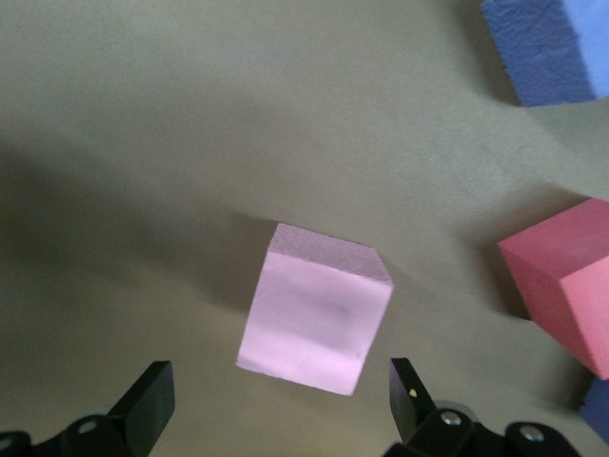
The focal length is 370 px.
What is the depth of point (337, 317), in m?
0.17
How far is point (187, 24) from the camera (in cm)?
19.5
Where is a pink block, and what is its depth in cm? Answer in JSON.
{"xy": [316, 321], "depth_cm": 17.0}
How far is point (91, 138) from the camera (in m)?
0.21
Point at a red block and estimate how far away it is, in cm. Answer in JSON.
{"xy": [562, 285], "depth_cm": 16.7}
